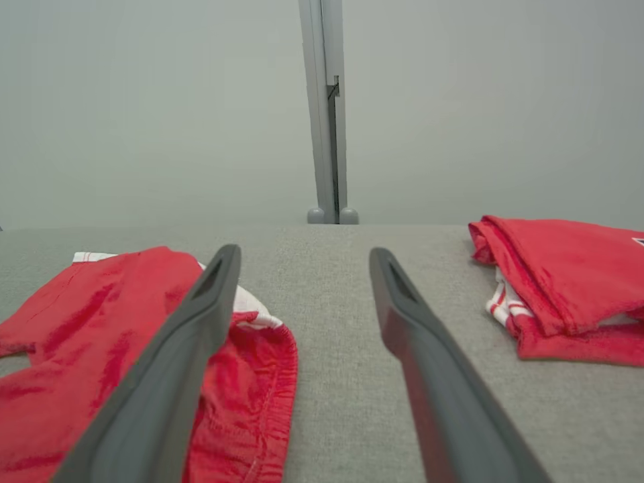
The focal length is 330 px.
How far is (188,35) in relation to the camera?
56.2 cm

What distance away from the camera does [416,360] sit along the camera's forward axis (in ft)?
0.238

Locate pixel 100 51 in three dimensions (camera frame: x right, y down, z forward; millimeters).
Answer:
(-427, -366, 598)

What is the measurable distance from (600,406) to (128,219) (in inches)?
36.07

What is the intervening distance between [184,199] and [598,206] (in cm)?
85.1

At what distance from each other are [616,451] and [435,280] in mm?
156

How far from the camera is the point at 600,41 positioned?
488 mm

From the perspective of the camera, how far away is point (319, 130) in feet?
2.053

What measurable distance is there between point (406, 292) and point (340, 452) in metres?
0.134

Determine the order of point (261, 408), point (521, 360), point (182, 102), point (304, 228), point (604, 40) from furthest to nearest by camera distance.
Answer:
1. point (182, 102)
2. point (604, 40)
3. point (304, 228)
4. point (521, 360)
5. point (261, 408)

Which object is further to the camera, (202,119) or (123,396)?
(202,119)

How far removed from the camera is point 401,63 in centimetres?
54.4

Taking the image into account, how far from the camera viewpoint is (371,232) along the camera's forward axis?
39.5 centimetres

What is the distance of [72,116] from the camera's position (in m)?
0.680

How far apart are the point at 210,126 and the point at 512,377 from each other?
2.105 ft

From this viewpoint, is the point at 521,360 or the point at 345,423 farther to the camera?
the point at 521,360

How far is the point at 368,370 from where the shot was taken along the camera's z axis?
21.9 centimetres

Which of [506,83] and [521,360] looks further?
[506,83]

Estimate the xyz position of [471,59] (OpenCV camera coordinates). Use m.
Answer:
(0.239, -0.293, 0.526)

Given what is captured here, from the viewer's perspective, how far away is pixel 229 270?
0.093 metres

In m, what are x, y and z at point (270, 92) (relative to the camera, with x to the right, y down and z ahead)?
(-0.096, -0.275, 0.597)

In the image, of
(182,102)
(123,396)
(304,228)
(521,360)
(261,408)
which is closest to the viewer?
(123,396)

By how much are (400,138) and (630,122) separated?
37.3cm
